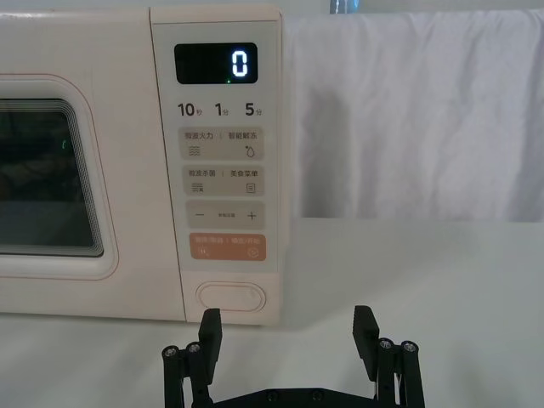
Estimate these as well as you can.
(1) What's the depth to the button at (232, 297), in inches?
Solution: I'd say 10.9 inches.
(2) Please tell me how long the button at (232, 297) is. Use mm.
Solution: I make the button at (232, 297) about 57 millimetres.
